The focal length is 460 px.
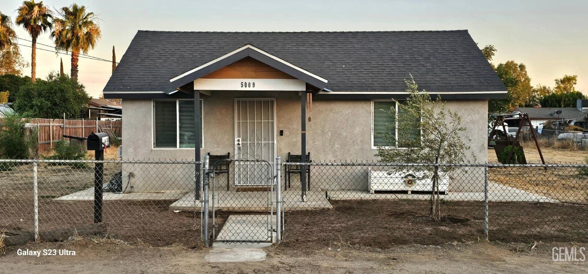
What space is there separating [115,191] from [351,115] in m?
6.25

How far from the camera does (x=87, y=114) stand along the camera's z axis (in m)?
39.1

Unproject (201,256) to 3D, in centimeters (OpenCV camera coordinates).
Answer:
(-117, 152, 579)

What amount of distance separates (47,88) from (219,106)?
22.3 metres

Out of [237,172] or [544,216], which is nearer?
[544,216]

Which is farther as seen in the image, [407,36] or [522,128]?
[522,128]

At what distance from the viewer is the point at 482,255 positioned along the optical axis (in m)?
5.93

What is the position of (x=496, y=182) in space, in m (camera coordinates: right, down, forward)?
(5.98, 1.35, 13.52)

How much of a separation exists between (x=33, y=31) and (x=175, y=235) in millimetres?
32081

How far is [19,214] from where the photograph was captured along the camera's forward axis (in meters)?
8.53

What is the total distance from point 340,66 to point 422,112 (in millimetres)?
5054

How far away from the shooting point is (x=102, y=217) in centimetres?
723

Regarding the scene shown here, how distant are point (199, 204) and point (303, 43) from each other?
6.51 m

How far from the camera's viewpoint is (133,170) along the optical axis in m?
11.5

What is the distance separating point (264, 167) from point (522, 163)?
9421 mm

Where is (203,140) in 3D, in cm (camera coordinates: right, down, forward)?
(-231, 9, 1168)

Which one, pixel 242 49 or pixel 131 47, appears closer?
pixel 242 49

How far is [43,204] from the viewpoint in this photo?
9578 mm

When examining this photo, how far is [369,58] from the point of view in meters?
12.9

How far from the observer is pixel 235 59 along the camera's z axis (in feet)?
31.3

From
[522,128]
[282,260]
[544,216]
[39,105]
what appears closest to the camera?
[282,260]

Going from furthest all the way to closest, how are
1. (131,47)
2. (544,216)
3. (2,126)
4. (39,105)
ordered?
(39,105) → (2,126) → (131,47) → (544,216)

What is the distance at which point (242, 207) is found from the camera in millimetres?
9039
